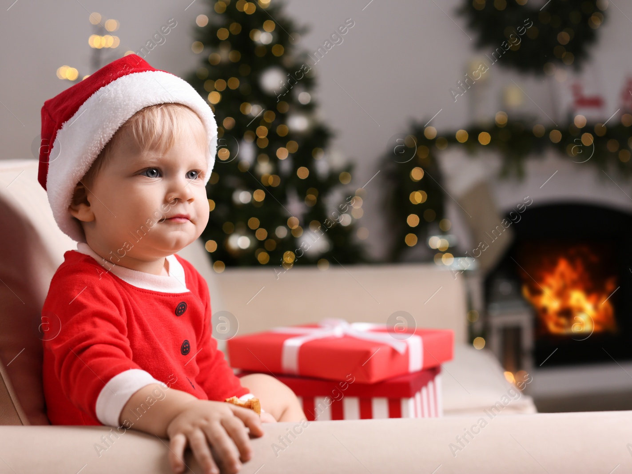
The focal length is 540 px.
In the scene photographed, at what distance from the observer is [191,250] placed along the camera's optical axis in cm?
142

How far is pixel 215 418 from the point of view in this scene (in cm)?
48

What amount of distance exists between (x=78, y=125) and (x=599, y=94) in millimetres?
3299

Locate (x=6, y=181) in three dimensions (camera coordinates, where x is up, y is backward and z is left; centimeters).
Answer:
(9, -85, 48)

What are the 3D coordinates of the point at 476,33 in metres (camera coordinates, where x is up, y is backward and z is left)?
(1.25, -3.34, -0.99)

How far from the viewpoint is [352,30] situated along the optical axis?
3.26 m

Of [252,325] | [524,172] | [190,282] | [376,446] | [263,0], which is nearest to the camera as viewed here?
[376,446]

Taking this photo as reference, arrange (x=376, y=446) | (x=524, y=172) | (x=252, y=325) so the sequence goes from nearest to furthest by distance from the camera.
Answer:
(x=376, y=446), (x=252, y=325), (x=524, y=172)

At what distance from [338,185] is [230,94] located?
2.16 ft

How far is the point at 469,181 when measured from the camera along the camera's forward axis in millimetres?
2980

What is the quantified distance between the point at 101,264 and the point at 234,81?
1.95 metres

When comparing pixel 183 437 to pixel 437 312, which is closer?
pixel 183 437

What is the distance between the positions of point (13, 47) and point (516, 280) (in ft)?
10.0

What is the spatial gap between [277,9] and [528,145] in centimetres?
152

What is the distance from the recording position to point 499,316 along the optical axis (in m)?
2.93

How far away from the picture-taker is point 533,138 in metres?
2.98

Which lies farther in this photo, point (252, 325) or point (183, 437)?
point (252, 325)

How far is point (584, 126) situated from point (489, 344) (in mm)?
1328

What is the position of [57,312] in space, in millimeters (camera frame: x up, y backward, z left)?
(-86, -618, 295)

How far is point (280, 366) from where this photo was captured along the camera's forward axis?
98 centimetres

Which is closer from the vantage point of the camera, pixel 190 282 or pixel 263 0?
pixel 190 282

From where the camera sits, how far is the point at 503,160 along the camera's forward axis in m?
3.02

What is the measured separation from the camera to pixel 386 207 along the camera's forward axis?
3.18 meters
